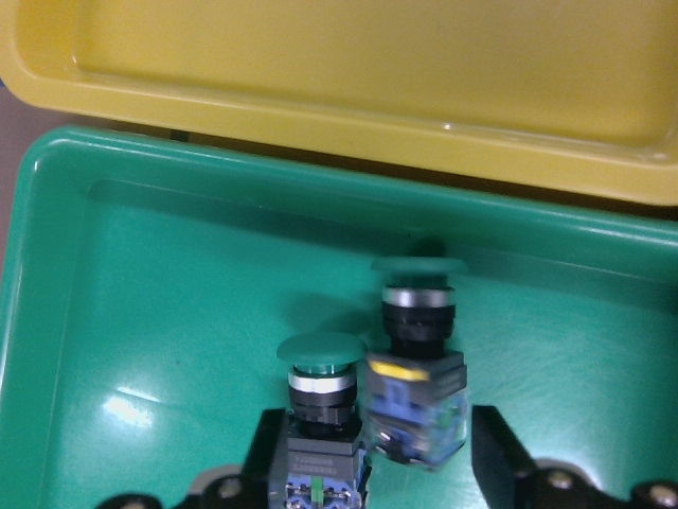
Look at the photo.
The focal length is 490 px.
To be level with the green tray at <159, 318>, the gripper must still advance 9.1 centimeters.
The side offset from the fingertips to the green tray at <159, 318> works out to 10.4 centimeters to the left.
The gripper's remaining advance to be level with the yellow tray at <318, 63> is 8.5 centimeters.
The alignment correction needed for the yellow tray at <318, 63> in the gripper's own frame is 2.3 centimeters to the left and 13.8 centimeters up.
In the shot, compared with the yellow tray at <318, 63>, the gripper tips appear lower.
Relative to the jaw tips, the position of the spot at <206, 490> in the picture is lower.
